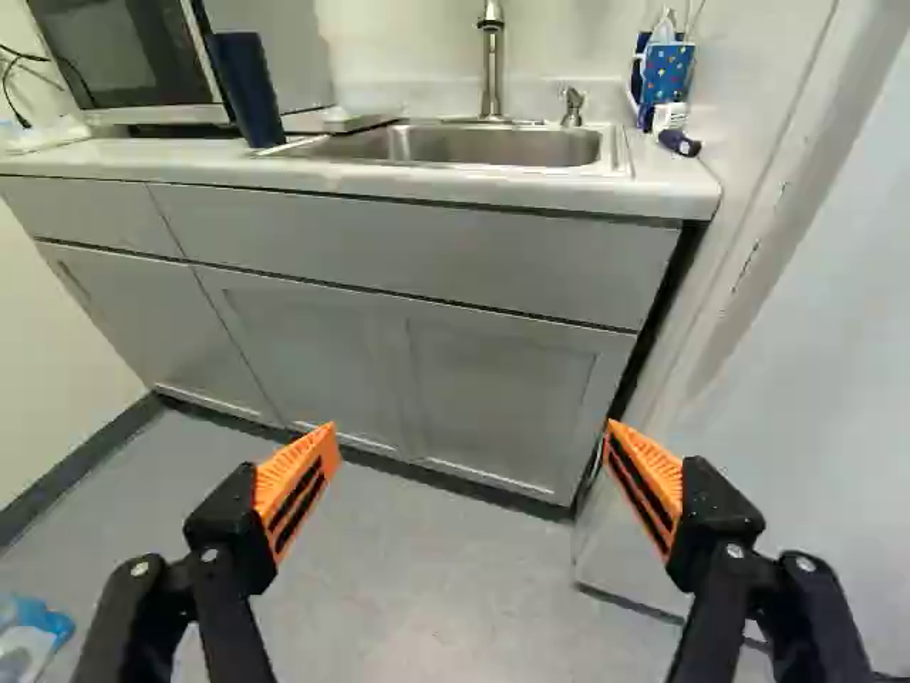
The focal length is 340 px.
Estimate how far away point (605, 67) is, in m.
0.772
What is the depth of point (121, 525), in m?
0.866
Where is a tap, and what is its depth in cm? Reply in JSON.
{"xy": [492, 64], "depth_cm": 76.9}
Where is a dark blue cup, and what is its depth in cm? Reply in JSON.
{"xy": [245, 87], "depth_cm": 55.0}
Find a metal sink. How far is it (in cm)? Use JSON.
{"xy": [469, 144], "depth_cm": 81.1}
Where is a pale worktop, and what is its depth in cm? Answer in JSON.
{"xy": [425, 182], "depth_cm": 45.5}
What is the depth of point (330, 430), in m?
0.169
